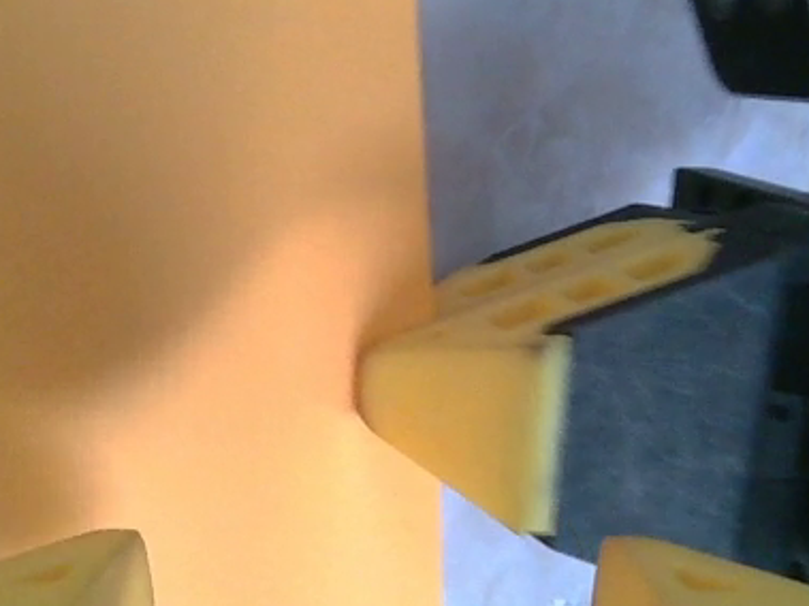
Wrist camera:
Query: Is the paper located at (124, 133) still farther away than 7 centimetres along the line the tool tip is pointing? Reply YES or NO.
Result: NO
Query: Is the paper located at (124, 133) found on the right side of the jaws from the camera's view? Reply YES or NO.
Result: NO
